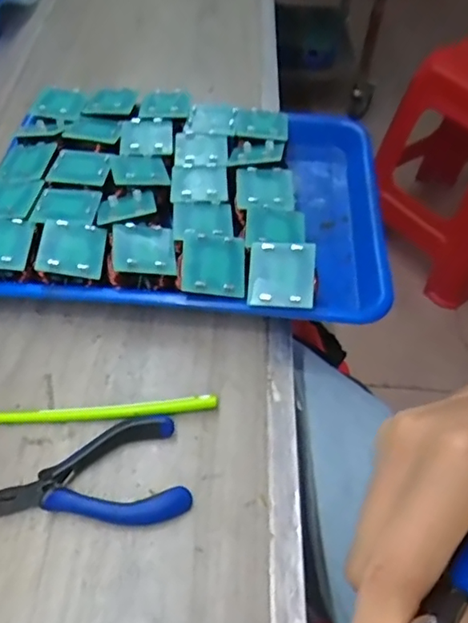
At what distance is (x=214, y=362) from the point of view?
39.9 centimetres

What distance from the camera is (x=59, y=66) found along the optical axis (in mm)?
644

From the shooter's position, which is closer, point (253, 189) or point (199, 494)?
point (199, 494)

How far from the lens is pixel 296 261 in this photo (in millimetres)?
387

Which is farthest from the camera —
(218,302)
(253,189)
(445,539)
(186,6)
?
(186,6)

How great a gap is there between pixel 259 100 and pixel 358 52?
2.210 metres

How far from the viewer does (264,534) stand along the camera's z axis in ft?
1.068

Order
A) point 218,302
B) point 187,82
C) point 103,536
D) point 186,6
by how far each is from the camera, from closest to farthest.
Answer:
1. point 103,536
2. point 218,302
3. point 187,82
4. point 186,6

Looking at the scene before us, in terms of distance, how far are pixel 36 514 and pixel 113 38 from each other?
0.594 metres

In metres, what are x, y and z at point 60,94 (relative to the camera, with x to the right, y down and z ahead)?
(-0.163, -0.204, 0.509)

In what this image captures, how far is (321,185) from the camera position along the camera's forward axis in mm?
530

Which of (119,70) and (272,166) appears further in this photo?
(119,70)

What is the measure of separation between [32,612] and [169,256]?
9.22 inches

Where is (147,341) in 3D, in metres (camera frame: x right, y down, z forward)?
(-0.065, 0.022, 0.408)

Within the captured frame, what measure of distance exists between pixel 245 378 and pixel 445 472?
0.797ft

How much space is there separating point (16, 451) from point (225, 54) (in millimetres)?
548

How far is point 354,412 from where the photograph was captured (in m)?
0.459

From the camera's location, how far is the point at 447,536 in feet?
0.493

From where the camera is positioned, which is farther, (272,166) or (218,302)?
(272,166)

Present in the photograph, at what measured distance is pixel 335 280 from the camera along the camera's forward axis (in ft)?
1.426

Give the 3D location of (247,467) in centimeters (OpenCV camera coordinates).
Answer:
(0.8, 9.8, 35.0)

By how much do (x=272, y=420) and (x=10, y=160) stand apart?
31.0 centimetres

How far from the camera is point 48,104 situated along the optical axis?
0.499 m
